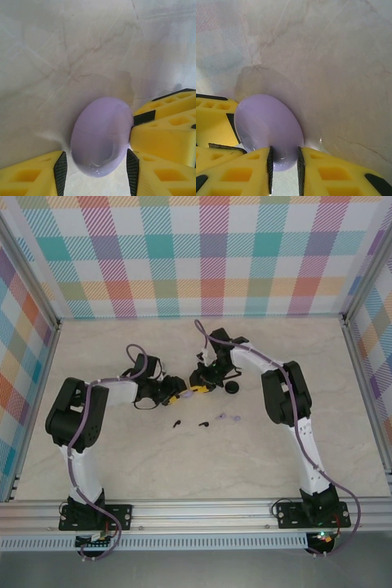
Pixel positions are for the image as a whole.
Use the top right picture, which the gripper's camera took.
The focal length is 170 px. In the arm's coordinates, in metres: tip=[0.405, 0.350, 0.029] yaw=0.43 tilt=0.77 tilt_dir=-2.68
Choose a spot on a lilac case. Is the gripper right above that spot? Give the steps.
Lilac case: at (269, 124)
Going straight down, the gripper lands at: (285, 156)
Error right in the picture ≈ -0.011 m
Error up in the picture ≈ 0.016 m
Picture right, in the arm's axes = (cos(yaw), sin(yaw)) = (cos(0.43), sin(0.43)) = (0.909, 0.417)
Picture up, in the arm's axes = (-sin(yaw), cos(yaw)) = (-0.417, 0.909)
Move = error right * picture right + error up * picture up = -0.011 * (0.909, 0.417) + 0.016 * (-0.417, 0.909) = (-0.017, 0.010) m
Goal = tip + move = (0.405, 0.350) + (-0.017, 0.010) = (0.388, 0.360) m
Distance to move = sqrt((-0.017)^2 + 0.010^2) = 0.01972 m
Lined up (within 0.02 m)? 0.01972 < 0.02, so yes
